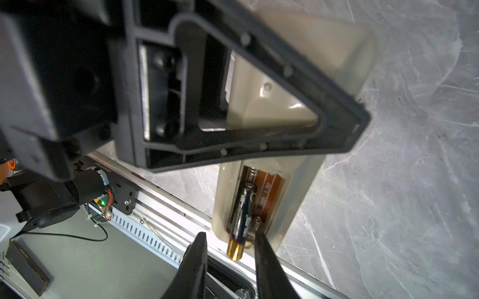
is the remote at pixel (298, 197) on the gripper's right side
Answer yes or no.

Yes.

